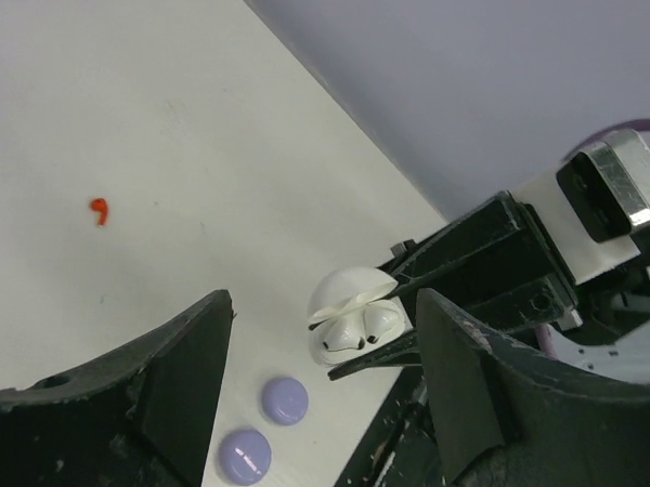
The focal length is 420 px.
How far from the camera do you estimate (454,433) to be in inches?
4.02

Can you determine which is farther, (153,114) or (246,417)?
(153,114)

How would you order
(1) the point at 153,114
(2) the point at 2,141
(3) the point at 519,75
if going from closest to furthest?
(2) the point at 2,141 → (1) the point at 153,114 → (3) the point at 519,75

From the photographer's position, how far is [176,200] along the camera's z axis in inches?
19.69

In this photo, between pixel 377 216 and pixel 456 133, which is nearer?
pixel 377 216

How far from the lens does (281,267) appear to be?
53.5 cm

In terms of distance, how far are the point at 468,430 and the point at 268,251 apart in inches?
17.95

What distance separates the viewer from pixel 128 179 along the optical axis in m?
0.481

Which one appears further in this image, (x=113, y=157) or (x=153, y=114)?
(x=153, y=114)

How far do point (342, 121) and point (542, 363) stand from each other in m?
0.686

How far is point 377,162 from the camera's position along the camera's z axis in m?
0.724

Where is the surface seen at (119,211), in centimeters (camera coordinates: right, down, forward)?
(-22.3, -3.5, 45.9)

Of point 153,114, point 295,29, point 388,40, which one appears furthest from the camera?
point 295,29

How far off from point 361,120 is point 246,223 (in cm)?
37.5

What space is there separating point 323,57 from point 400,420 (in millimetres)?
635

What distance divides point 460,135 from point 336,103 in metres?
0.223

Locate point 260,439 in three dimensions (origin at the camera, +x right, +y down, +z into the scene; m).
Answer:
(-0.064, 0.194, 0.416)

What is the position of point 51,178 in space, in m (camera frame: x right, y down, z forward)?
(-0.285, -0.068, 0.437)

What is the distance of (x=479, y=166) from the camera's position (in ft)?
2.415

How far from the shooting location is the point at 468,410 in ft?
0.301

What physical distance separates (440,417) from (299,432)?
38.2cm

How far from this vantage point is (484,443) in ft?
0.271

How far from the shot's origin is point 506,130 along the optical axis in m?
0.677
